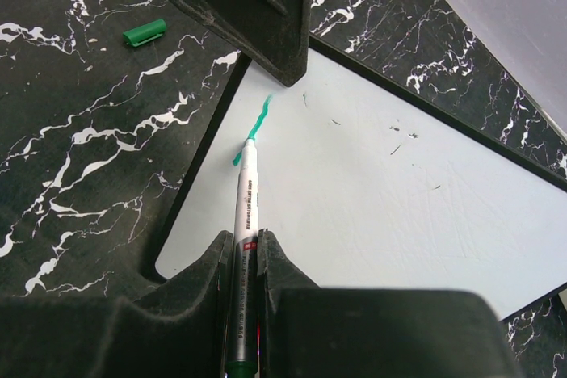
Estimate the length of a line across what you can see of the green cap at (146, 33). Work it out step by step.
True size ≈ 4.2 cm
Edges: (125, 41), (165, 26)
Size in the image = sqrt((165 - 125)^2 + (41 - 26)^2) = 43 px
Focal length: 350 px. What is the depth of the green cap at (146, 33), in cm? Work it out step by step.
Depth = focal length * true size / size in the image = 350 * 4.2 / 43 = 34.2 cm
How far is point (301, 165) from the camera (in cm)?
20.7
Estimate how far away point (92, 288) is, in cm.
27.8
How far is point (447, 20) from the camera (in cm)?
51.4
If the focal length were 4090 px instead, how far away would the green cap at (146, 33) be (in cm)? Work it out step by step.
Depth = focal length * true size / size in the image = 4090 * 4.2 / 43 = 399.5 cm
